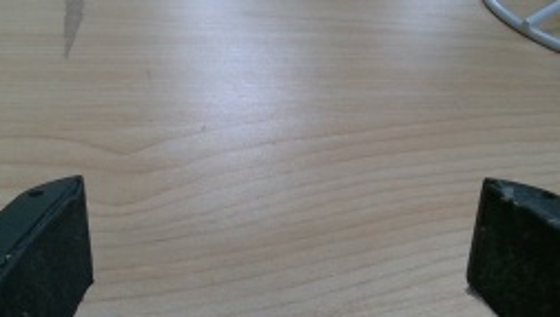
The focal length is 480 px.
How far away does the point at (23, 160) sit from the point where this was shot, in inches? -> About 6.3in
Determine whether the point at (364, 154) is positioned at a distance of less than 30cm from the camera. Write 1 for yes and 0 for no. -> 1
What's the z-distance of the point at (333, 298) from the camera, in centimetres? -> About 14.3cm
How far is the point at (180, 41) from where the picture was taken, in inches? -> About 9.2in
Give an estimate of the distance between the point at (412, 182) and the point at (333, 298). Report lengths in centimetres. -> About 6.5cm
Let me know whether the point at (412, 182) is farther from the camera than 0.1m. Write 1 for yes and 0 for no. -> 1
